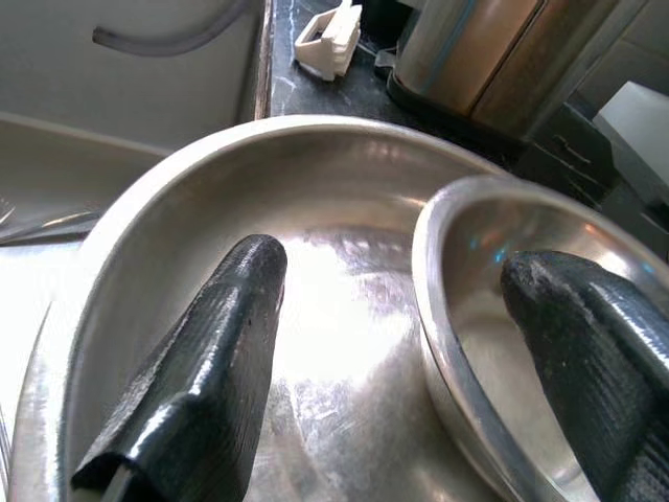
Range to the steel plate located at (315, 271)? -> Its depth is about 0.145 m.
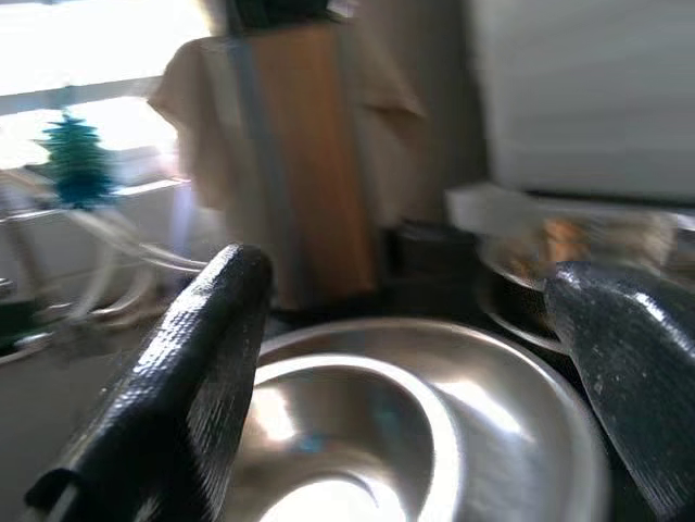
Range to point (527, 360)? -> Its depth is about 0.194 m.
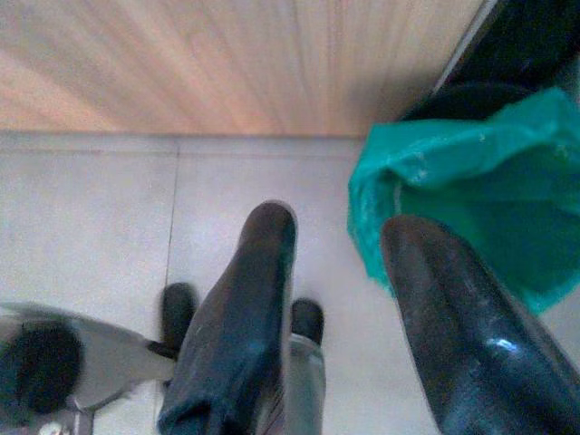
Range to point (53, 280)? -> Its depth is about 0.697 m.
